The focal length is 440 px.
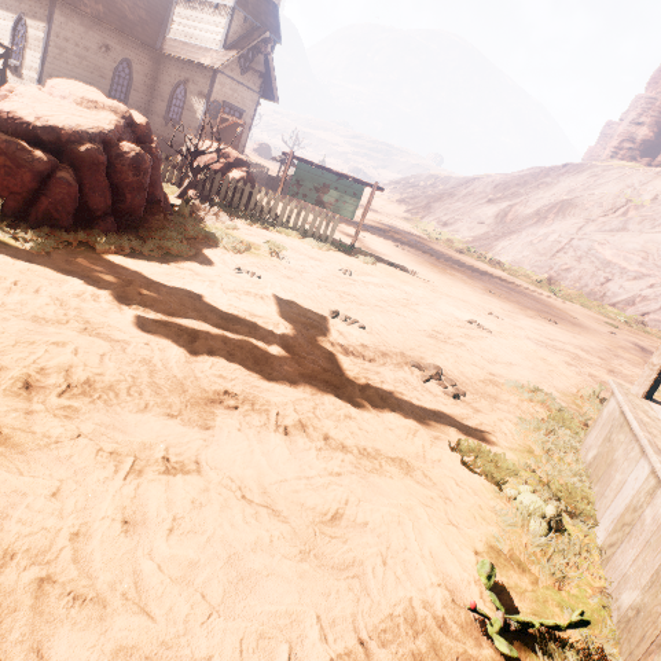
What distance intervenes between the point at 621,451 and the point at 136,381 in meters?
4.54

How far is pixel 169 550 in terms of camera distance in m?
2.39

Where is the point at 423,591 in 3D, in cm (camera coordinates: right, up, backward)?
(55, -156, -287)

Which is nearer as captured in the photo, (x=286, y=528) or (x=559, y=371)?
(x=286, y=528)

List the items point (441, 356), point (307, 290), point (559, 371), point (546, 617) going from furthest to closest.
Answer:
point (559, 371) > point (307, 290) > point (441, 356) > point (546, 617)

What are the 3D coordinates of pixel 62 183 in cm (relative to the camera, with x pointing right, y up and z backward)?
(-376, 206, -576)

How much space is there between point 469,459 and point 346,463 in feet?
5.03

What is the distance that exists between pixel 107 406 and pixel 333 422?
1937 millimetres

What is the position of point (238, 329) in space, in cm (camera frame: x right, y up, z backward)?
(-114, 4, -534)

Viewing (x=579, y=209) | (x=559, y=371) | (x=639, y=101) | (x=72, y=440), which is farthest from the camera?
(x=639, y=101)

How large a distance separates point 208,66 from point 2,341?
21.3m

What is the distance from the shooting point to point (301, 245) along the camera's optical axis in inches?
484

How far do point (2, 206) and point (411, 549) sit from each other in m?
6.37

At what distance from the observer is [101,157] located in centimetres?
616

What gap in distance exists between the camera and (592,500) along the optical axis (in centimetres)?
459

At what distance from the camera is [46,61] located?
17.4 m

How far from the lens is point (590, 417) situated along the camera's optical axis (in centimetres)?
740

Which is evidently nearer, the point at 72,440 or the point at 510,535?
the point at 72,440

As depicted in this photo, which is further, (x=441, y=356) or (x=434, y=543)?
(x=441, y=356)

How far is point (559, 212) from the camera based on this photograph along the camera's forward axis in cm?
4013

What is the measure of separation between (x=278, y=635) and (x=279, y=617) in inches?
4.5

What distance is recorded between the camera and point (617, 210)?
122ft

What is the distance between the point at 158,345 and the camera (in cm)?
428
